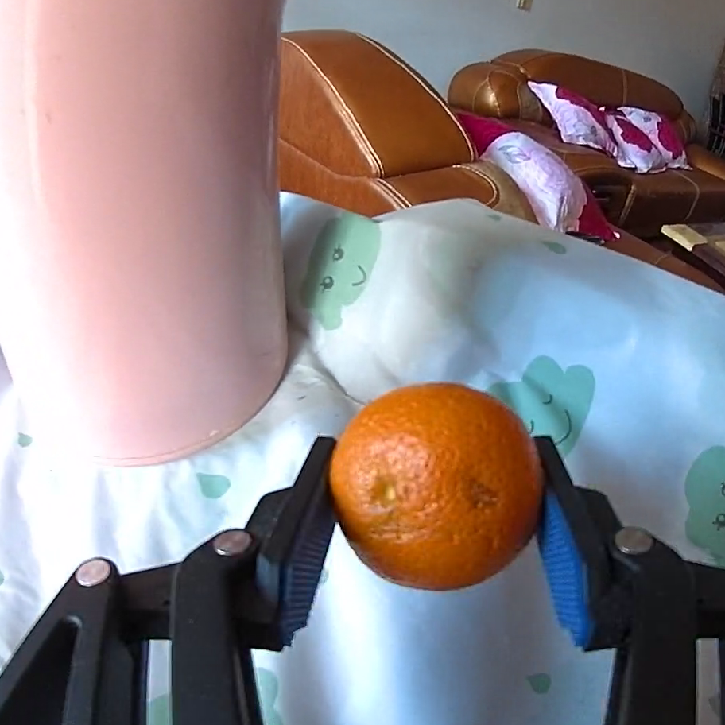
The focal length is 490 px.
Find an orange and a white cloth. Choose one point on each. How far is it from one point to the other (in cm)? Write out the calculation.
Orange: pixel (436, 473), depth ≈ 8.8 cm
White cloth: pixel (405, 703), depth ≈ 10.0 cm
Difference in the image plane ≈ 7.2 cm
Depth difference = 10.0 - 8.8 = 1.2 cm
Straight-line distance = √(difference in the image plane² + depth difference²) = √(7.2² + 1.2²) = 7.3 cm
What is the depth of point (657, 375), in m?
0.176
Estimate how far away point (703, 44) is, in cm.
308.1
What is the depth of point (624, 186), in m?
1.976
